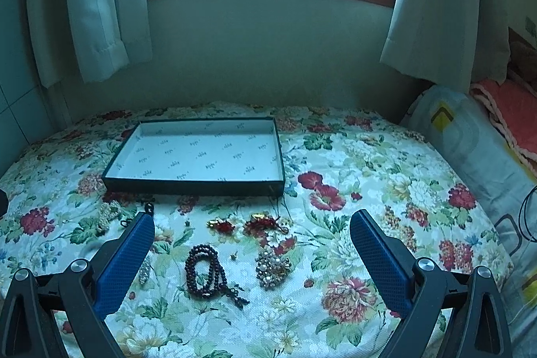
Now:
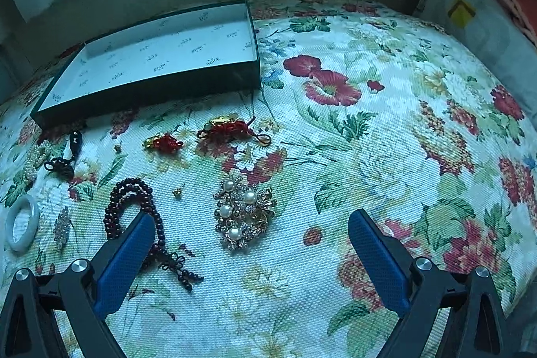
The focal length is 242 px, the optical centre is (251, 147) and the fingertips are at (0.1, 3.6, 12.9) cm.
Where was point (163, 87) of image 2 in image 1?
[220, 187]
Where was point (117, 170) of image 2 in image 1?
[188, 237]
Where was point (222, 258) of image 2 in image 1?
[260, 292]
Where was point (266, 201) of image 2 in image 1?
[285, 263]
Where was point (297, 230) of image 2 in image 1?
[300, 279]
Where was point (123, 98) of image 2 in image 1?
[187, 188]
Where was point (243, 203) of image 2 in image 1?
[273, 264]
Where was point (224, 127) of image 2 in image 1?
[261, 220]
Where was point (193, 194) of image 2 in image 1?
[242, 257]
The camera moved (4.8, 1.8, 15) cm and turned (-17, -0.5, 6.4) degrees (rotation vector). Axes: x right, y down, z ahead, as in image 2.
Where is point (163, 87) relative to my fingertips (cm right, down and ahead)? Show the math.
Match in image 1: (220, 187)
Lens distortion: too large to triangulate
Depth ≈ 23.7 cm
Right of the camera ≈ -9.3 cm
Down from the camera ≈ -6.3 cm
Offset = (right, down, depth) − fingertips = (-9.3, -6.3, 23.7) − (0.1, 3.6, 12.9) = (-9.4, -9.9, 10.8) cm
Would the fingertips close on that exact spot? no
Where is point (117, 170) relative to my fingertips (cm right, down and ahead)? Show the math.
Match in image 1: (188, 237)
Lens distortion: too large to triangulate
Depth ≈ 20.4 cm
Right of the camera ≈ -12.8 cm
Down from the camera ≈ 2.2 cm
Offset = (right, down, depth) − fingertips = (-12.8, 2.2, 20.4) − (0.1, 3.6, 12.9) = (-12.9, -1.4, 7.5) cm
Would the fingertips close on that exact spot? no
